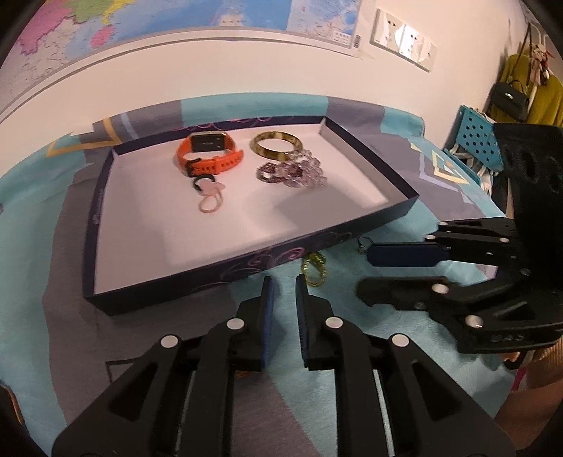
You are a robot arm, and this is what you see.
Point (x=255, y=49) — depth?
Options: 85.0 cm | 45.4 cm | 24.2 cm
24.2 cm
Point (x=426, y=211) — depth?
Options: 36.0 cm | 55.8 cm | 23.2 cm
23.2 cm
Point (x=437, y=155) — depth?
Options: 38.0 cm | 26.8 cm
38.0 cm
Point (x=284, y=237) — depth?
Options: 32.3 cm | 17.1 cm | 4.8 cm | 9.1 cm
17.1 cm
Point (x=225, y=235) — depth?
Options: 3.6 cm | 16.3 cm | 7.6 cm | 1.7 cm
16.3 cm
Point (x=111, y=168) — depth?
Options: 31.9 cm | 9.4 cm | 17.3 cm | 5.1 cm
17.3 cm
